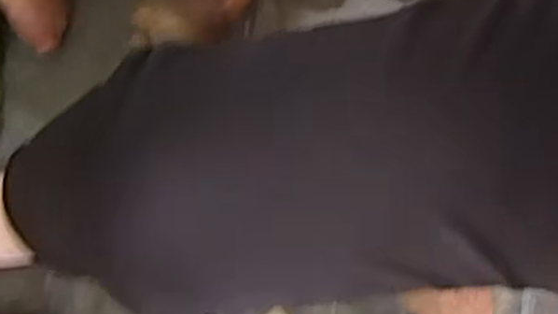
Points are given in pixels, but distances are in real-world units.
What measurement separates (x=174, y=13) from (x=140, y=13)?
0.03m

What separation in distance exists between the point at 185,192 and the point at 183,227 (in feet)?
0.04

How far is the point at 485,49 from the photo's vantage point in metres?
0.32

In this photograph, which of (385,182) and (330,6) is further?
(330,6)

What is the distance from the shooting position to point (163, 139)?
0.28m

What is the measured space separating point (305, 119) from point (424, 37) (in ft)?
0.24

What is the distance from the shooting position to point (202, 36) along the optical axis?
2.195 feet

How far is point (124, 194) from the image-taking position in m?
0.28

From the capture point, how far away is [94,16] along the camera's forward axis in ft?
2.56

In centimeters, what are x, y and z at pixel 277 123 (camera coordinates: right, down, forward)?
(0.0, -1.3, 28.6)

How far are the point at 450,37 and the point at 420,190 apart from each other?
7.8cm

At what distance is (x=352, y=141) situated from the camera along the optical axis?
0.29 metres

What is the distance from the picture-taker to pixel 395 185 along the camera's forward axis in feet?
0.93

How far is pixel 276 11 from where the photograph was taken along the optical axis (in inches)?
28.22

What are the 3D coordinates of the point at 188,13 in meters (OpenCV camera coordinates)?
(-0.081, -0.131, 0.656)

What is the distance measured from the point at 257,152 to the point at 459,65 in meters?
0.10

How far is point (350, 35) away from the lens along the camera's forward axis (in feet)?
1.02

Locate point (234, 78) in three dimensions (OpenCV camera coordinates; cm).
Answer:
(-1.8, -3.2, 29.1)

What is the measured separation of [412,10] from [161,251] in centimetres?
15.6
